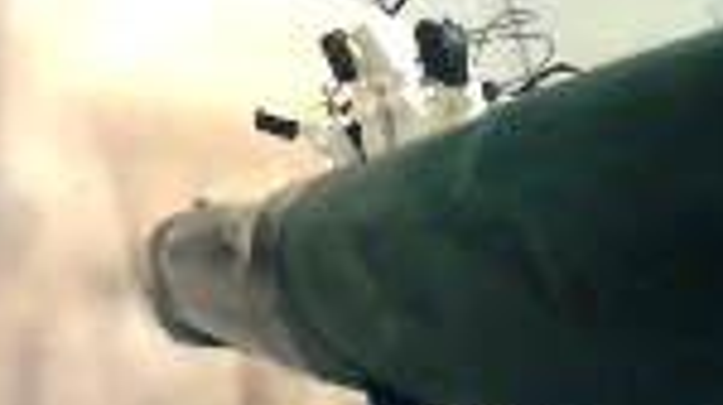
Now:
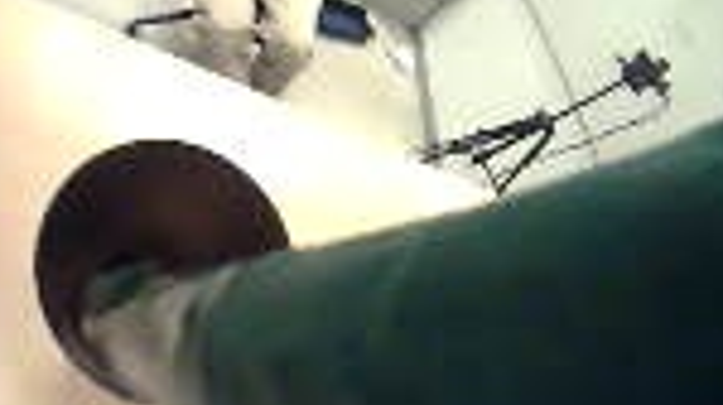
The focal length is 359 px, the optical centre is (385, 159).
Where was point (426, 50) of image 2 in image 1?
out of view
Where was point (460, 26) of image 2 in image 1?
out of view
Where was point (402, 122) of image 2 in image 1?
out of view
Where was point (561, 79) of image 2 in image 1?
out of view
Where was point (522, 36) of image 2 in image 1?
out of view
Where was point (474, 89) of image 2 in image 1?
out of view
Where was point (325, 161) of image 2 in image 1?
out of view
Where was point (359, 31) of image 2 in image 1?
out of view
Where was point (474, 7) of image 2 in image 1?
out of view
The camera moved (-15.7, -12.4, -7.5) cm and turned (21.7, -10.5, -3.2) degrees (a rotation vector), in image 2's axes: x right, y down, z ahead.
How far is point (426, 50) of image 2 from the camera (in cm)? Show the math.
In image 1: out of view, so can't triangulate
Depth ≈ 231.0 cm
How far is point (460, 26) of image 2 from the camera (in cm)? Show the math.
In image 1: out of view, so can't triangulate
Depth ≈ 213.8 cm
